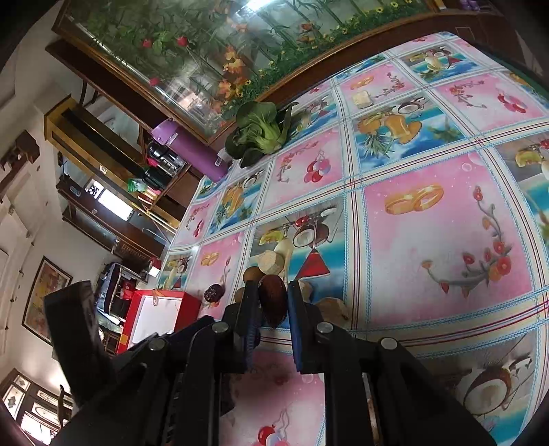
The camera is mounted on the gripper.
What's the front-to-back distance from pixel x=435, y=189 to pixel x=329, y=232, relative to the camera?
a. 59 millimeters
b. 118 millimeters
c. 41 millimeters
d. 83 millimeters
a
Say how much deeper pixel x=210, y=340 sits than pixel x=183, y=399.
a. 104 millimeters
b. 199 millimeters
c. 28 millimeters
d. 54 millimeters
c
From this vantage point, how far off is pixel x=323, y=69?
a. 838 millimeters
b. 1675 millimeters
a
